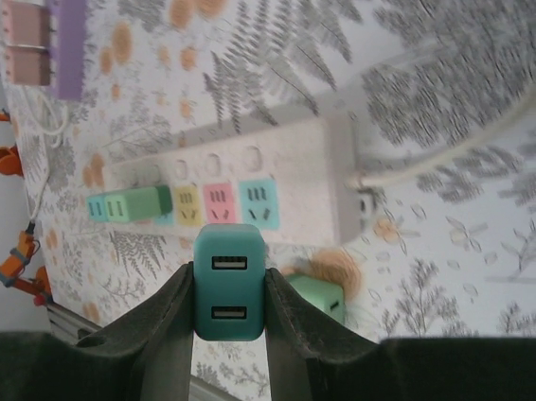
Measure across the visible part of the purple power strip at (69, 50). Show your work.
Real size ≈ 3.9 cm
Edges: (50, 50), (83, 50)
Size in pixels = 83 − 50 = 33 px
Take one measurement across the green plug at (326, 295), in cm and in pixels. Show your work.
Real size ≈ 4.3 cm
Edges: (295, 274), (345, 308)
Size in pixels = √((345 − 295)² + (308 − 274)²) = 60 px
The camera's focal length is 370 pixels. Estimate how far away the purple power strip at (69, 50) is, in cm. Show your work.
Distance from the camera = focal length × real size ÷ size in pixels = 370 × 3.9 ÷ 33 = 43.7 cm
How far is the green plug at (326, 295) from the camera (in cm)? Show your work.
Distance from the camera = focal length × real size ÷ size in pixels = 370 × 4.3 ÷ 60 = 26.5 cm
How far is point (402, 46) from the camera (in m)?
0.20
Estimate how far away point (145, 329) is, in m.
0.08
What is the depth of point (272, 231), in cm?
25.5
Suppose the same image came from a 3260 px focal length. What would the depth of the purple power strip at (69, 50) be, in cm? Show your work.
Distance from the camera = focal length × real size ÷ size in pixels = 3260 × 3.9 ÷ 33 = 385.3 cm
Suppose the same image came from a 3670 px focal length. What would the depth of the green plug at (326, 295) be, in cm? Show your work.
Distance from the camera = focal length × real size ÷ size in pixels = 3670 × 4.3 ÷ 60 = 263.0 cm
